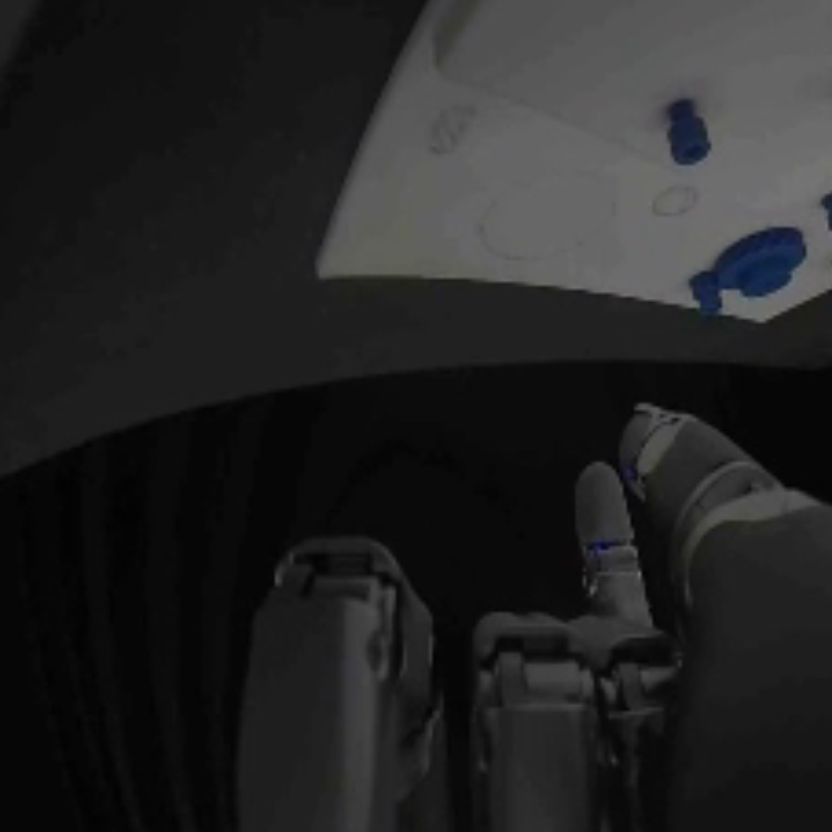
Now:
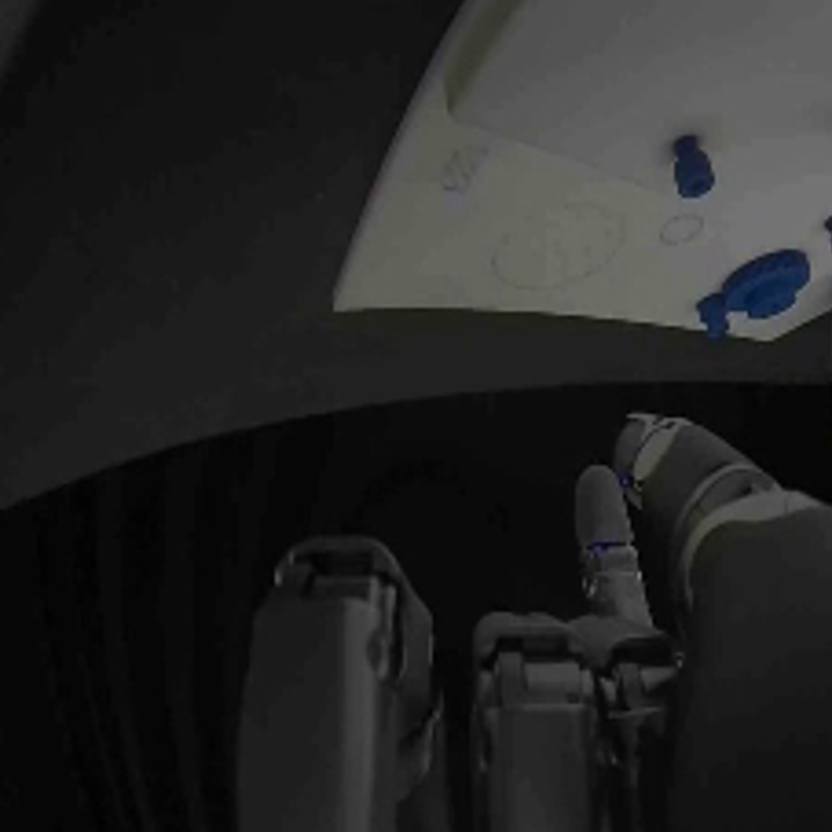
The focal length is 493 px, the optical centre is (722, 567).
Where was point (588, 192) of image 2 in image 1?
[580, 158]
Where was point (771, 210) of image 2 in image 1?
[767, 183]
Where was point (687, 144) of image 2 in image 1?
[683, 109]
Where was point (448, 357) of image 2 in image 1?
[436, 329]
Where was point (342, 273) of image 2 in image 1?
[327, 237]
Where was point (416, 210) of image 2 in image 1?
[402, 173]
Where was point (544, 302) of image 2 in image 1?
[533, 273]
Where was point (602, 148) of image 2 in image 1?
[595, 110]
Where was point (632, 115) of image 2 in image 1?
[626, 76]
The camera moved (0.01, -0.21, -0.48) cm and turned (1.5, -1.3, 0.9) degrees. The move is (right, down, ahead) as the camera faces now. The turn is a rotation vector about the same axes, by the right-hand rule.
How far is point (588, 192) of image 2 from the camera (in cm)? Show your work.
In image 1: (580, 158)
Lens distortion: too large to triangulate
Depth by eye ≈ 17.2 cm
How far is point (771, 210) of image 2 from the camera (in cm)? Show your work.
In image 1: (767, 183)
Lens distortion: too large to triangulate
Depth by eye ≈ 23.3 cm
